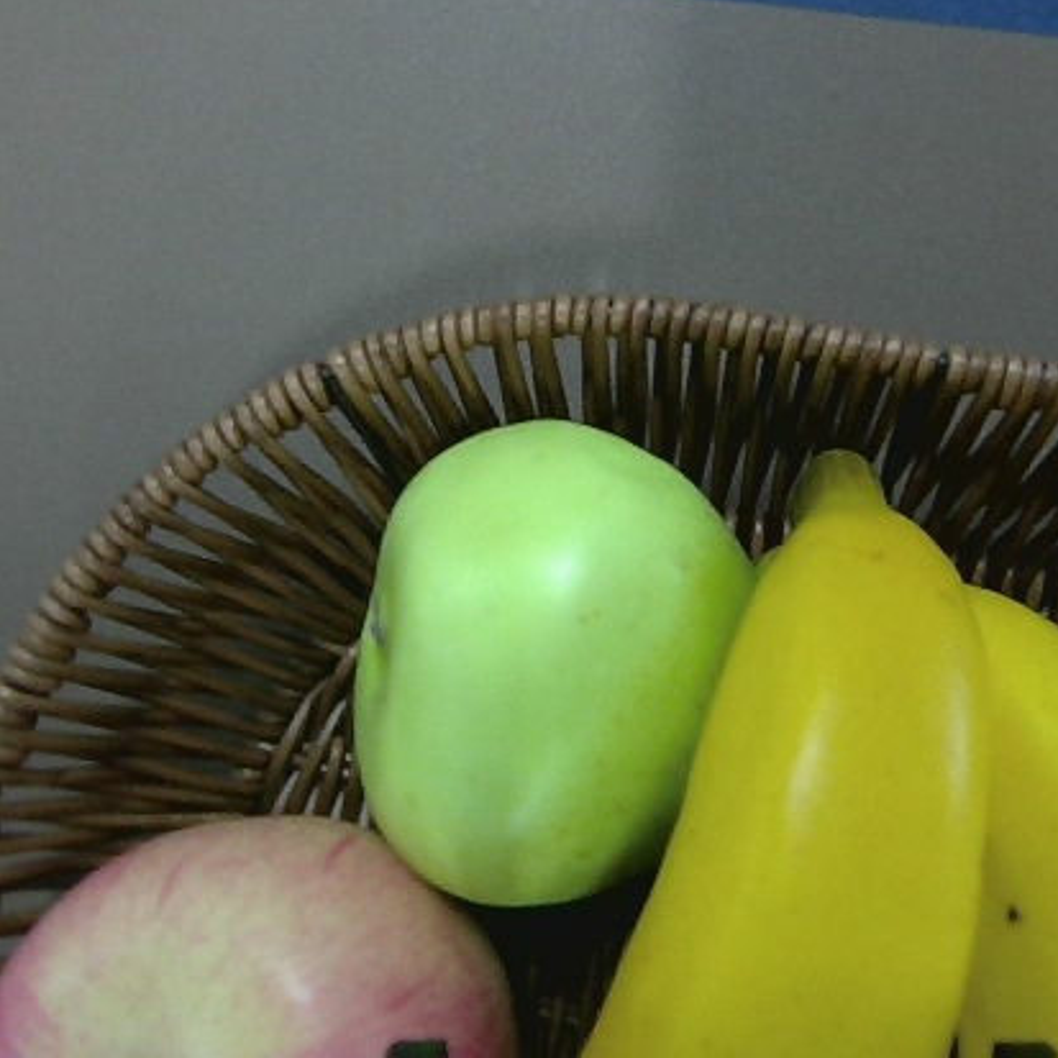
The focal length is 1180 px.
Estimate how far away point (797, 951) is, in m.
0.136
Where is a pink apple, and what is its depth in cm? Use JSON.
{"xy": [267, 936], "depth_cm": 16.5}
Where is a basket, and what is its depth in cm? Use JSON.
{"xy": [170, 687], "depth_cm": 21.9}
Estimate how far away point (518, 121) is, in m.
0.242
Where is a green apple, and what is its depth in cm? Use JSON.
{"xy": [564, 585], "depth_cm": 17.0}
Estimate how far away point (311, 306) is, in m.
0.241
